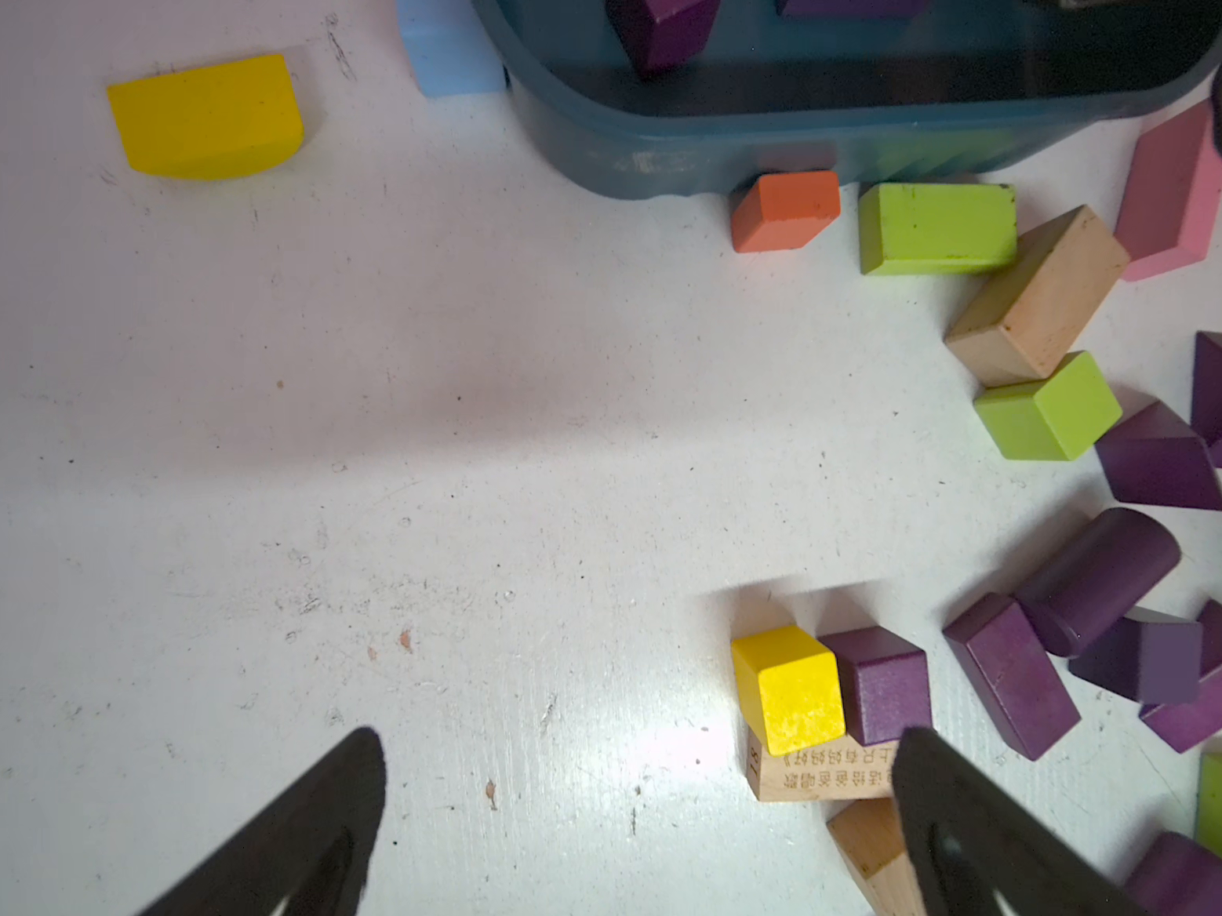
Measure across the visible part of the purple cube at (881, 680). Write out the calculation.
True span ≈ 3.2 cm
Opposite edges: (841, 693), (926, 667)
Apparent span = √((926 − 841)² + (693 − 667)²) = 89 px
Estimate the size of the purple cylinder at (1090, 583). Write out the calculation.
True span ≈ 6.3 cm
Opposite edges: (1037, 633), (1157, 522)
Apparent span = √((1157 − 1037)² + (633 − 522)²) = 163 px
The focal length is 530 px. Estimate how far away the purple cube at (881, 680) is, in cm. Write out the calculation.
Distance = focal length × true span ÷ apparent span = 530 × 3.2 ÷ 89 = 19.1 cm
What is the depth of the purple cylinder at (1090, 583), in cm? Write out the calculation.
Distance = focal length × true span ÷ apparent span = 530 × 6.3 ÷ 163 = 20.5 cm
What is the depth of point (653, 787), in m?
0.207
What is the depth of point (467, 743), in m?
0.196
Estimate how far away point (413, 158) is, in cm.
18.9
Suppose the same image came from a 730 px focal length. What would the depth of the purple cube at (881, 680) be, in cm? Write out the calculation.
Distance = focal length × true span ÷ apparent span = 730 × 3.2 ÷ 89 = 26.2 cm
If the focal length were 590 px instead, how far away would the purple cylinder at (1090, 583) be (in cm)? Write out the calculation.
Distance = focal length × true span ÷ apparent span = 590 × 6.3 ÷ 163 = 22.8 cm
